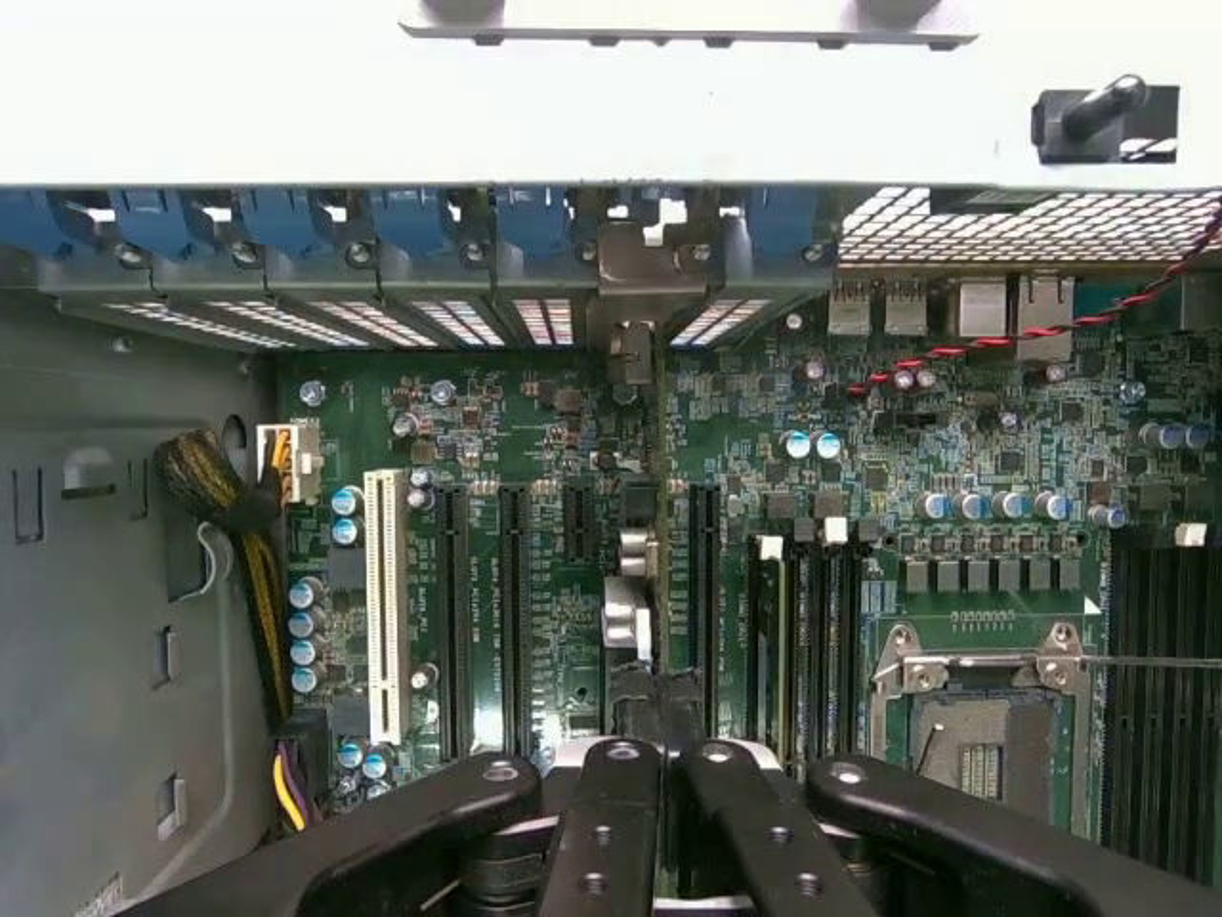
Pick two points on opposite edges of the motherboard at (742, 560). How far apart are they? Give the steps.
Real size ≈ 29.9 cm
Endpoints: (286, 540), (1185, 581)
Apparent size = √((1185 − 286)² + (581 − 540)²) = 900 px
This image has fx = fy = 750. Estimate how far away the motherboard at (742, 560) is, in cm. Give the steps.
Depth = focal length × real size / apparent size = 750 × 29.9 / 900 = 24.9 cm
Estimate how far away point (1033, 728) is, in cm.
25.2
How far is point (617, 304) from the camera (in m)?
0.15
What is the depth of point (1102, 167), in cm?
9.7
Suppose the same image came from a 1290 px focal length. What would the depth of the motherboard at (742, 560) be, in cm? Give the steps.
Depth = focal length × real size / apparent size = 1290 × 29.9 / 900 = 42.9 cm
